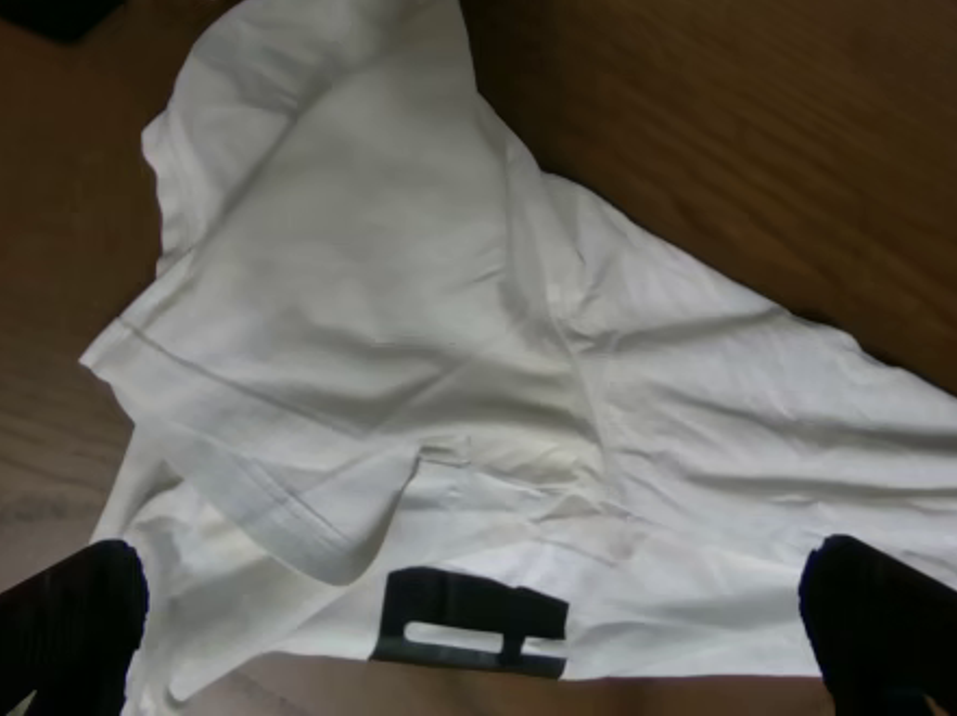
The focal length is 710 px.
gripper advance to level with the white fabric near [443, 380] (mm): 174
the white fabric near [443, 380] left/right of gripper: left
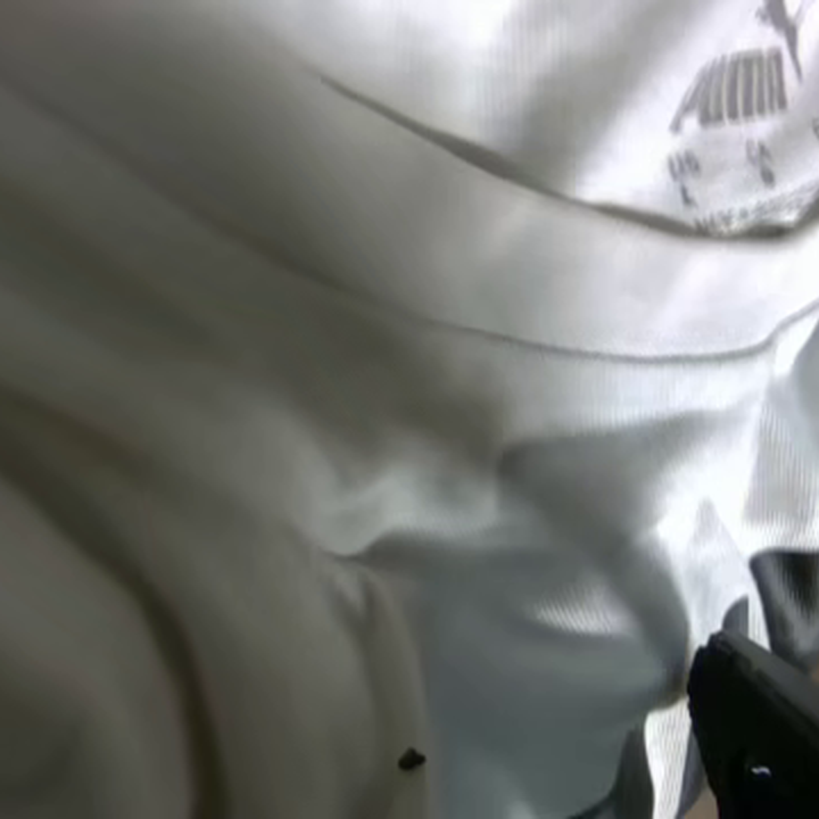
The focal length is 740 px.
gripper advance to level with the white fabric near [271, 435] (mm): 23
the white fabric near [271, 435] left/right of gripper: left
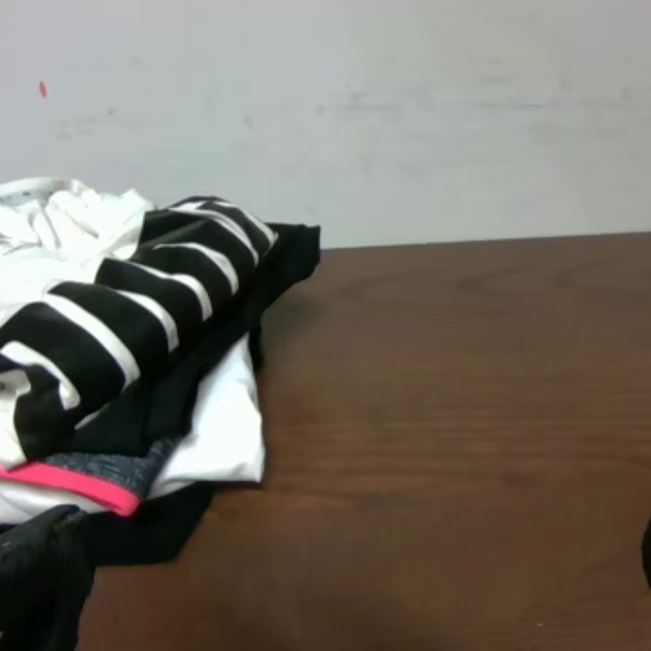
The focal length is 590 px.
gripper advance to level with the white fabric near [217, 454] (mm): 171
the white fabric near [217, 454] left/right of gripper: left
